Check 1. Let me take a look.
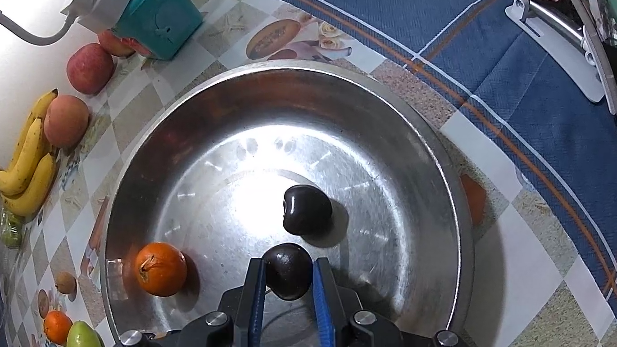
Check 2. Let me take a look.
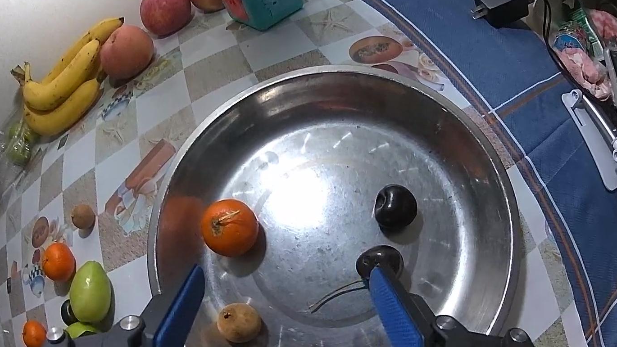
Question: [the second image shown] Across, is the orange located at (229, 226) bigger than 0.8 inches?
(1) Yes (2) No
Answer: 1

